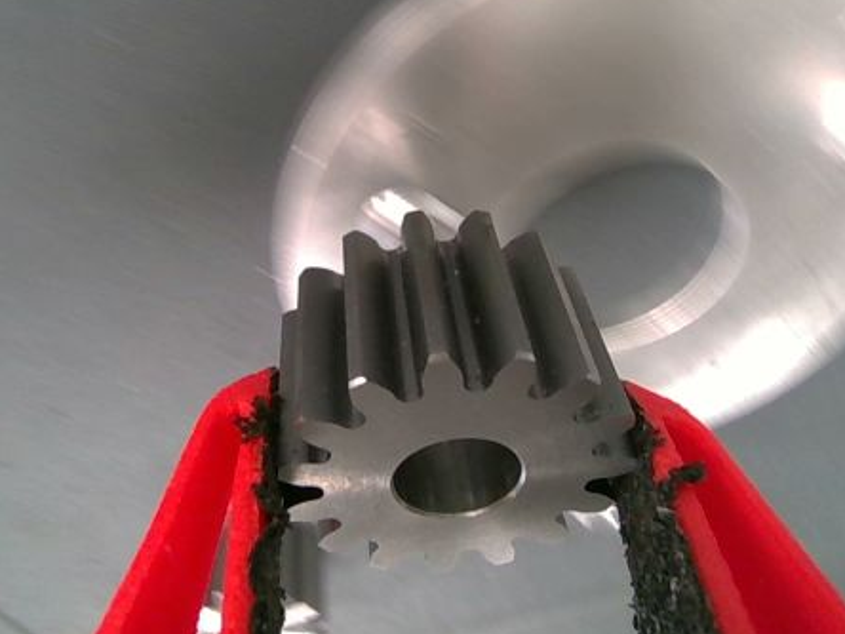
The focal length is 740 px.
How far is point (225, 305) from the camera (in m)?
0.159
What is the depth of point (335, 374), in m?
0.081
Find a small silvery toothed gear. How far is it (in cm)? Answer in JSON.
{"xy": [459, 408], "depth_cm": 7.6}
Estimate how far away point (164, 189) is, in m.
0.140
